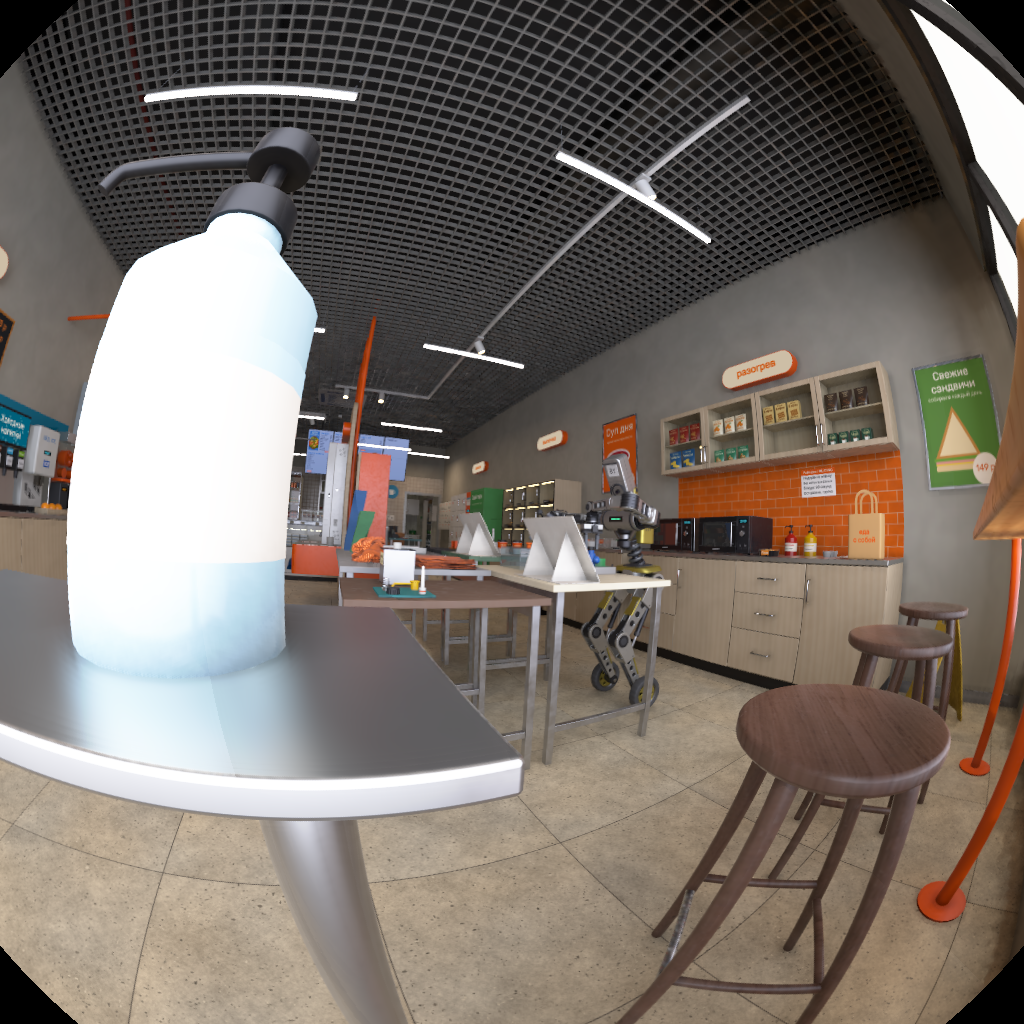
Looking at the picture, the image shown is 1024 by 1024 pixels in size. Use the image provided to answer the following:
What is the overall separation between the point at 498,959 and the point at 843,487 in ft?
10.489

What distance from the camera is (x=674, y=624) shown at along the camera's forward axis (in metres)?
2.954

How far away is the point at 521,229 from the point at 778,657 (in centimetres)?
368.9

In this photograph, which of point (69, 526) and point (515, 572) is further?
point (515, 572)

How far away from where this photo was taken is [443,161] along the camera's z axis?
94.33 inches

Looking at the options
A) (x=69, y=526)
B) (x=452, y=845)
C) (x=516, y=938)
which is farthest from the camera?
(x=452, y=845)

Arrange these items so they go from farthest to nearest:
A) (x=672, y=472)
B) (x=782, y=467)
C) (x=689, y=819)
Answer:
1. (x=672, y=472)
2. (x=782, y=467)
3. (x=689, y=819)

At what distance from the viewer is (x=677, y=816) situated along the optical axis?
105.3cm

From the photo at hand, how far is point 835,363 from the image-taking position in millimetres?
2236

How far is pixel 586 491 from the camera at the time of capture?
5.225 meters

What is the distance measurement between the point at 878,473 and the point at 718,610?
155.0 centimetres

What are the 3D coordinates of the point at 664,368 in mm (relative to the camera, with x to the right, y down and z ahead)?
(1656, -1559, 3994)

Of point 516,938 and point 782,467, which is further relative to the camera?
point 782,467

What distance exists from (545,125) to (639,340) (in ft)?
9.172

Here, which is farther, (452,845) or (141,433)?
(452,845)

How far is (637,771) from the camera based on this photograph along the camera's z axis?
1.398m

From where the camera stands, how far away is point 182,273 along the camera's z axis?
0.070 meters

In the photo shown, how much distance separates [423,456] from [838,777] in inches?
456.33

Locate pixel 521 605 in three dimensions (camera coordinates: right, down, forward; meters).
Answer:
(0.034, 0.337, 1.432)

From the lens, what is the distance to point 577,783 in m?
1.334

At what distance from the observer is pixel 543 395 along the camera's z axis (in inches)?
253.95

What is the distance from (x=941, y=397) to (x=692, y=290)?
257.2 cm

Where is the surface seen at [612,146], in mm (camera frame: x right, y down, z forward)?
(653, -2374, 1809)
